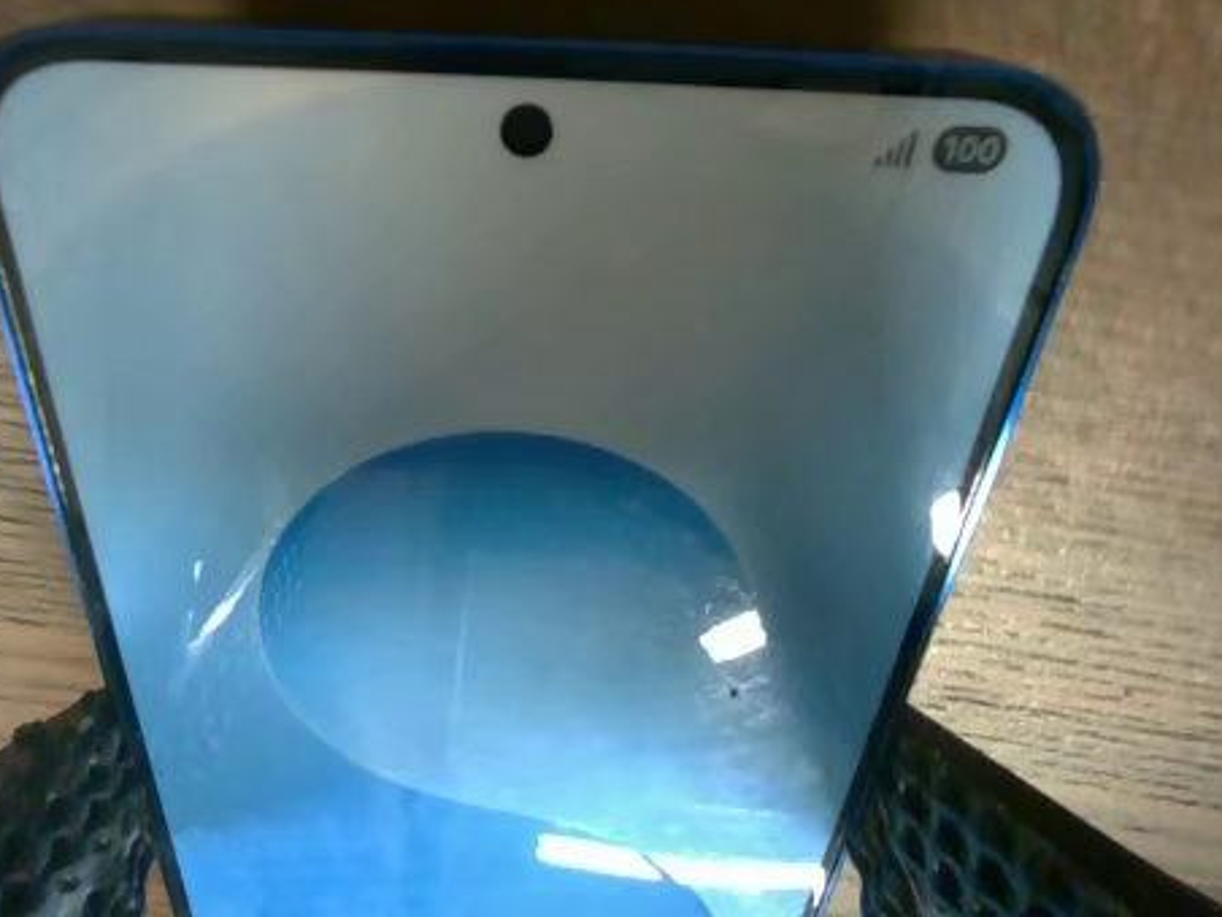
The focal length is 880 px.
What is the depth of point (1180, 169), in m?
0.08
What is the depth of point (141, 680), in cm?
8.3
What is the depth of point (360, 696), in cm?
8.4
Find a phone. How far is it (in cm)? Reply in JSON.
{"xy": [525, 334], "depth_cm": 6.7}
